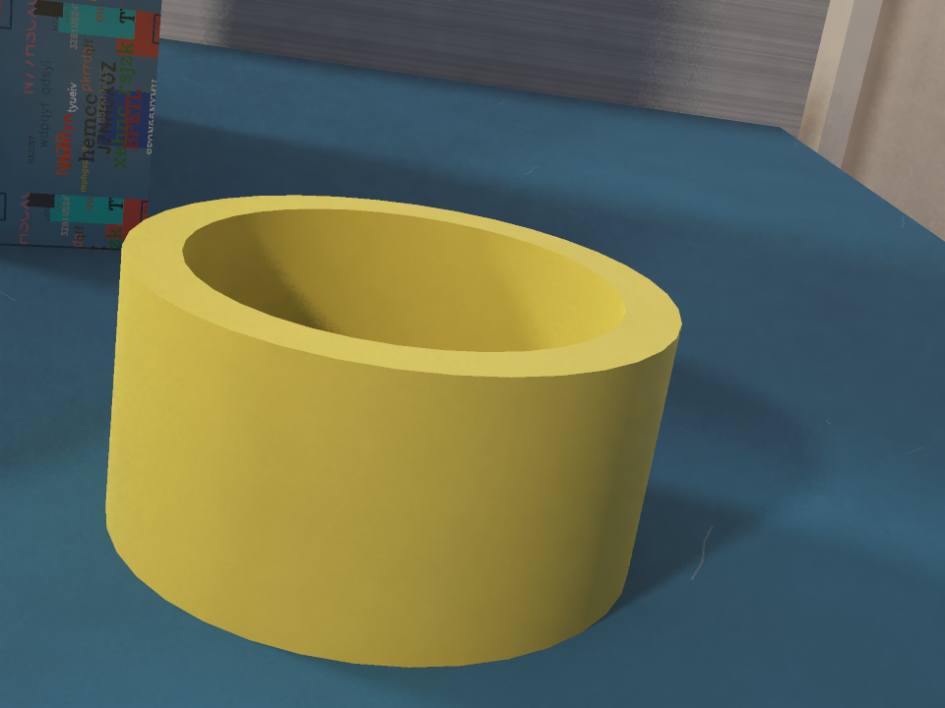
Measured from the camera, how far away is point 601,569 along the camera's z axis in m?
0.216

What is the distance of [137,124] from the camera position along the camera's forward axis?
0.359 metres

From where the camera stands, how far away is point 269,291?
258 mm

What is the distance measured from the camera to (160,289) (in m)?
0.199

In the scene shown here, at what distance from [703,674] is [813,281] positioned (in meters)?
0.268

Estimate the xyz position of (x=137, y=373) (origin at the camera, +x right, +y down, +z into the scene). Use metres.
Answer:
(-0.052, 0.003, 0.205)

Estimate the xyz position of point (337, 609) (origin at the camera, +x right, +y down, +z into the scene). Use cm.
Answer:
(-2.0, 3.8, 19.6)

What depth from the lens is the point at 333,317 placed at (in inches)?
10.55

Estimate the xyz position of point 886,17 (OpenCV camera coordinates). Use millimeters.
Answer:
(1153, -939, 3689)

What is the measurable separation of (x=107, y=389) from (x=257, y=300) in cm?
4.6

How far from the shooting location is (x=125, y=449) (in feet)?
0.696

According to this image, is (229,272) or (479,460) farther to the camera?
(229,272)

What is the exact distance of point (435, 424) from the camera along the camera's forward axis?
18.7 centimetres

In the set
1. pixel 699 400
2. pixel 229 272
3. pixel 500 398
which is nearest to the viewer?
pixel 500 398

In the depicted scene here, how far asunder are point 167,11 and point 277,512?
1.985 feet

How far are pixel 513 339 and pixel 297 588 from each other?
0.085 metres

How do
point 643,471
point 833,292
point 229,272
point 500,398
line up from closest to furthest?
point 500,398, point 643,471, point 229,272, point 833,292

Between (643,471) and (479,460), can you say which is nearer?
(479,460)

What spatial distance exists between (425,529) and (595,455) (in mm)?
29

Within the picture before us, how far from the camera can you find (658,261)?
1.475 ft

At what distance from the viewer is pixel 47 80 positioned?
347mm

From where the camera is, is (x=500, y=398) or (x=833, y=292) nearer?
(x=500, y=398)

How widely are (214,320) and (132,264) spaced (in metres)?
0.026
